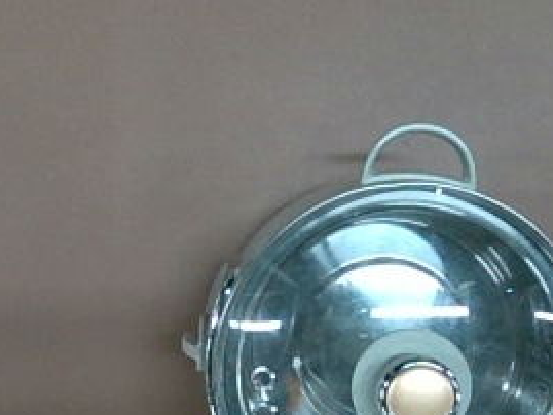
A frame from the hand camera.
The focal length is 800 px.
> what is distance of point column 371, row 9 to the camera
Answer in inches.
It's 24.4 inches away.
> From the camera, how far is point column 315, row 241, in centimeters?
Roughly 51.3 centimeters from the viewpoint.
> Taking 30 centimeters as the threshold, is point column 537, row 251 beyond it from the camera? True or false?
True.
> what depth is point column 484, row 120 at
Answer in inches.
24.4 inches from the camera.
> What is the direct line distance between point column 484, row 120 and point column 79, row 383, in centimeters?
Looks like 37.4 centimeters.
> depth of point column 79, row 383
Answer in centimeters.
Depth: 61.6 centimeters.
